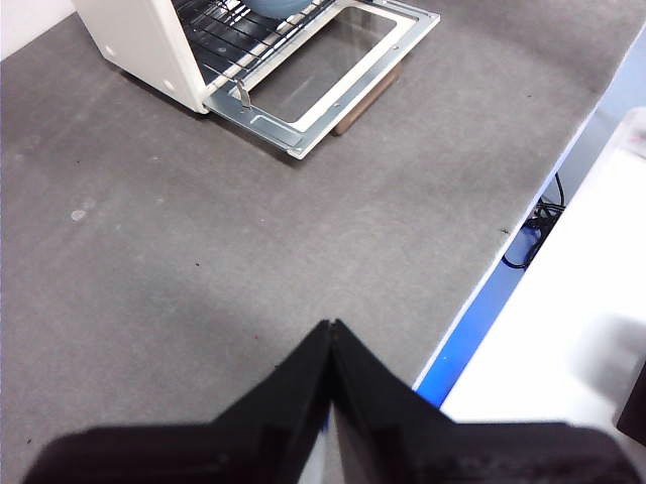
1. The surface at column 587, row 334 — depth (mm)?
413 mm from the camera.
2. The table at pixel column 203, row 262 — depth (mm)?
494 mm from the camera.
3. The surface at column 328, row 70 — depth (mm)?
629 mm from the camera.
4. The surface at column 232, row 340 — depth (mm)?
447 mm from the camera.
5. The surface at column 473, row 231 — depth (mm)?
481 mm from the camera.
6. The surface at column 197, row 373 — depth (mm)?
434 mm from the camera.
